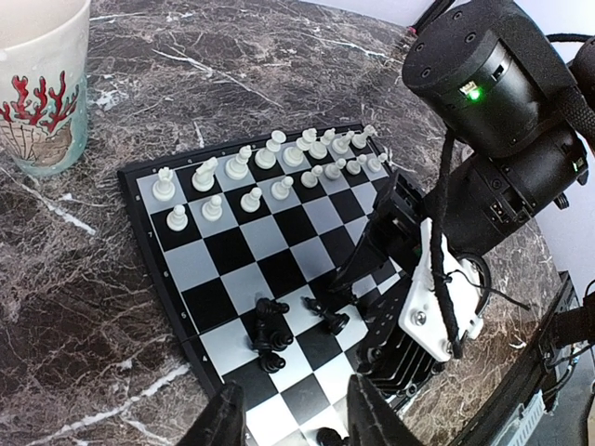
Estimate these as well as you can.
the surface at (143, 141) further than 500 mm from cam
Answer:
no
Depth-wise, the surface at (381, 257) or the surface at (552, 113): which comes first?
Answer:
Looks like the surface at (552, 113).
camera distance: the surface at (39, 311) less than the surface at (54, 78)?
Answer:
no
